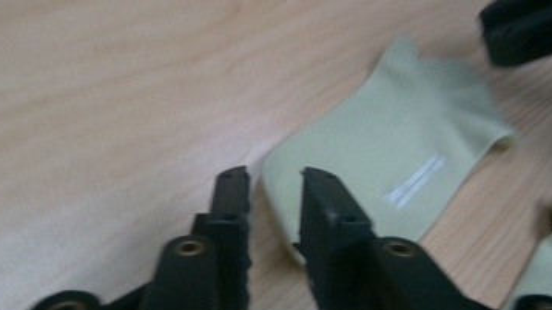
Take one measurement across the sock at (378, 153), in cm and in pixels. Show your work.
Actual size ≈ 8.2 cm
Endpoints: (336, 106), (436, 218)
Size in the image = √((436 - 336)² + (218 - 106)²) = 150 px
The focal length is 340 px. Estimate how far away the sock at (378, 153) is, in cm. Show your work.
Distance = focal length · actual size / size in the image = 340 · 8.2 / 150 = 18.6 cm
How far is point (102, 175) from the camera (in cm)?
15.1
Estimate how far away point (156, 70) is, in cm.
18.6
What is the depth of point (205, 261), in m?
0.07
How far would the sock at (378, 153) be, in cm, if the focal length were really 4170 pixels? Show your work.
Distance = focal length · actual size / size in the image = 4170 · 8.2 / 150 = 228.0 cm
